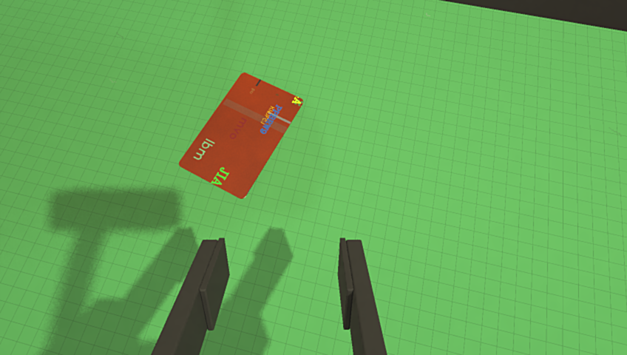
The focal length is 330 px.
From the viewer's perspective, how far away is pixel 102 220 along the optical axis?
0.214 metres

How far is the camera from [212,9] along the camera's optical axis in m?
0.268

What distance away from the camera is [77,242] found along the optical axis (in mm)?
210

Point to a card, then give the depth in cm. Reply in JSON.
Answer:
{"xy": [241, 134], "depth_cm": 23.1}

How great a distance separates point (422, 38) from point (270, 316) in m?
0.231

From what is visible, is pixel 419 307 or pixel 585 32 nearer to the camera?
pixel 419 307

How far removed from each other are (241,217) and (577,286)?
0.694 feet

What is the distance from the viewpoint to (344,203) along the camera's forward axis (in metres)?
0.215

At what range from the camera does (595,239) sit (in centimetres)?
20.5

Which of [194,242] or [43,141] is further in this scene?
[43,141]

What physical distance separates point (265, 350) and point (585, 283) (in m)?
0.196

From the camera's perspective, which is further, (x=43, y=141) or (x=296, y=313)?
(x=43, y=141)

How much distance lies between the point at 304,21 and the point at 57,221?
22.9cm

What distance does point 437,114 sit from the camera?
235 mm

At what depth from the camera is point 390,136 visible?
23.0cm

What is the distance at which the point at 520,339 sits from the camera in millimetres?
188

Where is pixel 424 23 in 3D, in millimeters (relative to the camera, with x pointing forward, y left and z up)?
(261, -89, 124)

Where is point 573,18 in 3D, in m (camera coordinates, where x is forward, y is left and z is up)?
(1.332, -1.064, 0.653)
